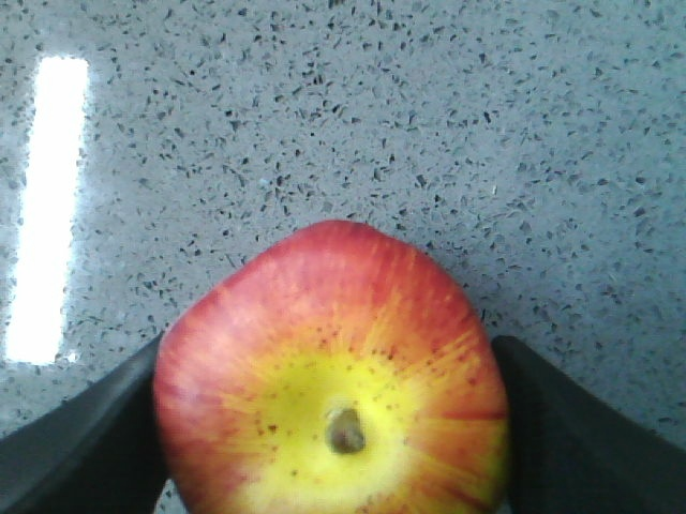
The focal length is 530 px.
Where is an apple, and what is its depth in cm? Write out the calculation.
Pixel: (329, 384)
Opposite edges: (157, 367), (496, 367)
Size in pixels = 496 − 157 = 339 px
Real size ≈ 5.8 cm
Distance = focal length × real size / size in pixels = 530 × 5.8 / 339 = 9.1 cm
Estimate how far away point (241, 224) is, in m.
0.155
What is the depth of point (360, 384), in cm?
8.7
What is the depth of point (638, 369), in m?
0.156
